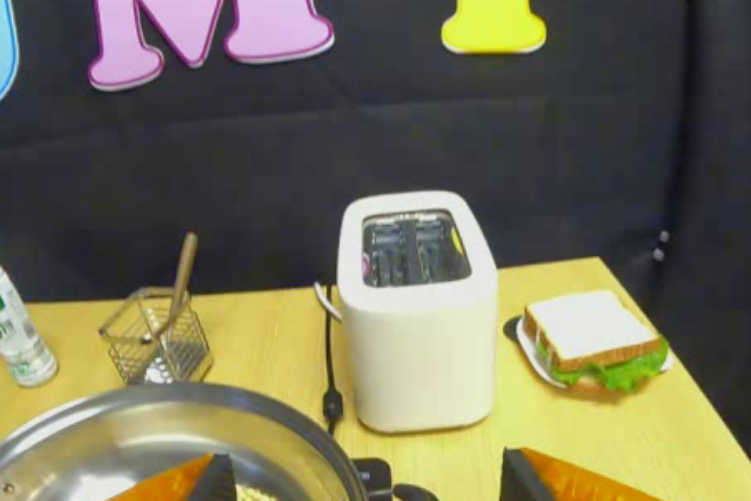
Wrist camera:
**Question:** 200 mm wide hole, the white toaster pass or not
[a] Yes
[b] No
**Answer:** [a] Yes

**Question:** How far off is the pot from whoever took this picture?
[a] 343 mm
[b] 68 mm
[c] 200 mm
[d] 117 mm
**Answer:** [a] 343 mm

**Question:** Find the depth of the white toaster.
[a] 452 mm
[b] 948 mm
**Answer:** [a] 452 mm

